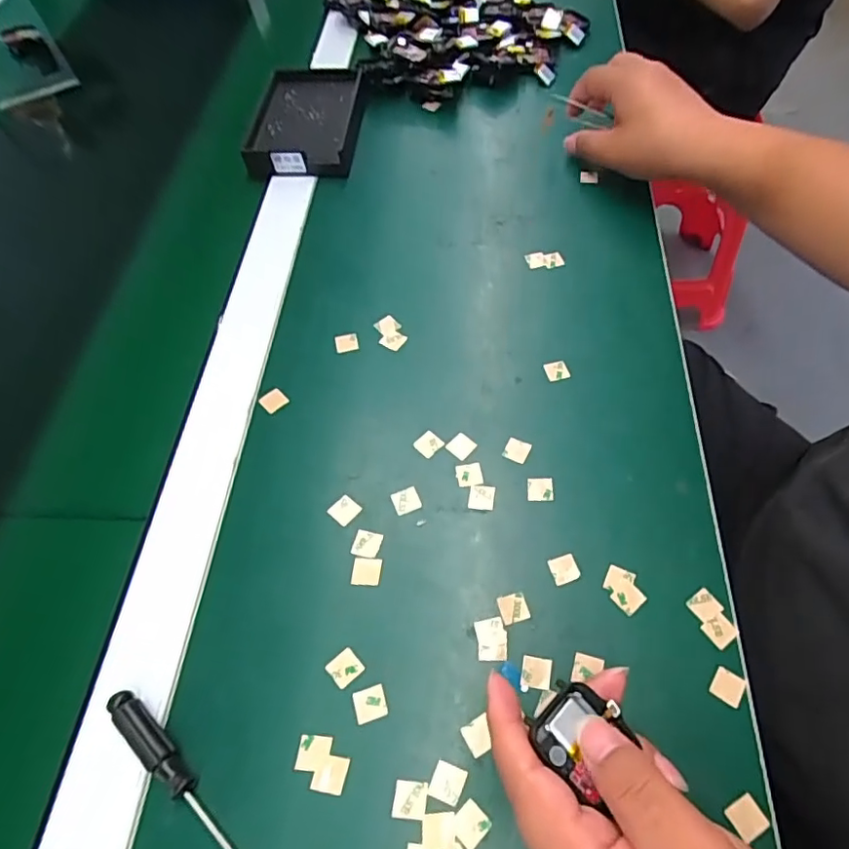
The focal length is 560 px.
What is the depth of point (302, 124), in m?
0.513
